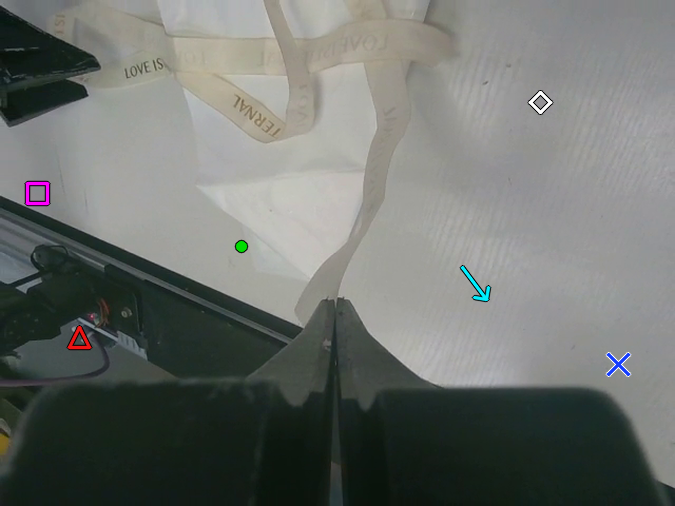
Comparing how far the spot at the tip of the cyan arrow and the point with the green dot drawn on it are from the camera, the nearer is the spot at the tip of the cyan arrow.
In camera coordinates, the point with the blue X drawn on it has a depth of 32.2 centimeters.
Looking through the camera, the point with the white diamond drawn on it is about 26.2 centimeters away.
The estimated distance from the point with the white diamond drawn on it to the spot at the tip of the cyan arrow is 15.9 centimeters.
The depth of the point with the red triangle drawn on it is 64.0 centimeters.
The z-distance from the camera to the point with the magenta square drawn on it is 54.5 centimeters.
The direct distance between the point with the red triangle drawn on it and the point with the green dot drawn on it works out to 40.0 centimeters.
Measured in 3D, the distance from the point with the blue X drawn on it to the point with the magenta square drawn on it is 68.6 centimeters.
